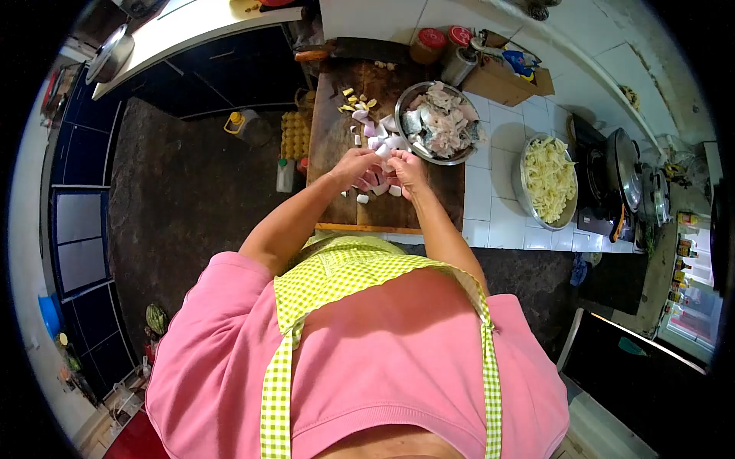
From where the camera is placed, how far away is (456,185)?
0.569 metres

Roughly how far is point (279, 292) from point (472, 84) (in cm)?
68.5

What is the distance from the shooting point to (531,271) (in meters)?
1.452

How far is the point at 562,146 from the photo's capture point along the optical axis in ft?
1.691

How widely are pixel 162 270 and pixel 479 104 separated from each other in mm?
2229

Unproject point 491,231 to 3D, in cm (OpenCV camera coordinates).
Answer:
(36.1, -1.9, 63.3)

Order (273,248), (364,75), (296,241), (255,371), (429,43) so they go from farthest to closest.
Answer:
(364,75), (429,43), (296,241), (273,248), (255,371)

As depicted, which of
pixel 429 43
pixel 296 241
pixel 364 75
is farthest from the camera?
pixel 364 75

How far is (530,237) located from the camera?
2.154 ft

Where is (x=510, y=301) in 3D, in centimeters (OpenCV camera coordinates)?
(19.2, 8.6, 27.0)

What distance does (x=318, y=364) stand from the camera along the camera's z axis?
0.149 m

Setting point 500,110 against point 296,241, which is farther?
point 500,110

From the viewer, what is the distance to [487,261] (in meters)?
1.422

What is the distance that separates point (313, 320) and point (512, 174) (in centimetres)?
70.9

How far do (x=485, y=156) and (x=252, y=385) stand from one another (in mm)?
725

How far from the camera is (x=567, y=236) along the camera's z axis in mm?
688

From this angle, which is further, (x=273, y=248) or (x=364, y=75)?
(x=364, y=75)

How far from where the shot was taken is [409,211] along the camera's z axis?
22.34 inches

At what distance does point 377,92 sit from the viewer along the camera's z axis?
52.7 centimetres

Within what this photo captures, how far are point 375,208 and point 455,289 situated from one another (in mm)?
352

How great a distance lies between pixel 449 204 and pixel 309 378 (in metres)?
0.530

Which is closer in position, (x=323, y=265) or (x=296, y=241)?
(x=323, y=265)

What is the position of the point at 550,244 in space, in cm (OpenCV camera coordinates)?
(66.1, 2.4, 67.7)
